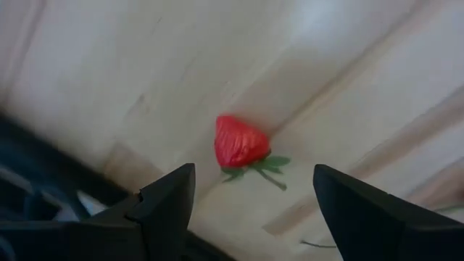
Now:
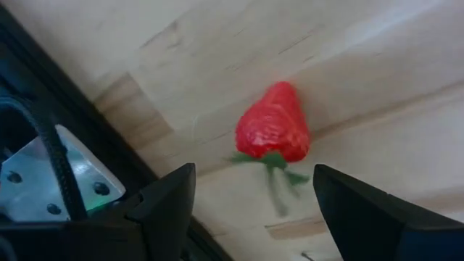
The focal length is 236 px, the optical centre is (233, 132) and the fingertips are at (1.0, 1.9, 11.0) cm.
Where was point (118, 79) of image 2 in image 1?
[112, 147]
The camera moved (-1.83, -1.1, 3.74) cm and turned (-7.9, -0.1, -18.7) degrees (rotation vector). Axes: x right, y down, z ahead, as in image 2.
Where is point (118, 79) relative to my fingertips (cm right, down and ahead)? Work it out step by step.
Same point in image 1: (112, 147)
Lens distortion: small
With the camera's turn undone = (112, 147) rotated by (7.9, 0.1, 18.7) degrees = (118, 75)
Shift in y = 75 − 79 = -4 px, too small to triangulate
Depth ≈ 12.2 cm
Right of the camera = (x − centre x) × depth / focal length = (118 − 233) × 12.2 / 236 = -5.9 cm
Down from the camera = (y − centre y) × depth / focal length = (79 − 132) × 12.2 / 236 = -2.7 cm
Offset = (right, down, depth) − fingertips = (-5.9, -2.7, 12.2) − (1.0, 1.9, 11.0) = (-6.9, -4.6, 1.2) cm
Between the fingers? no
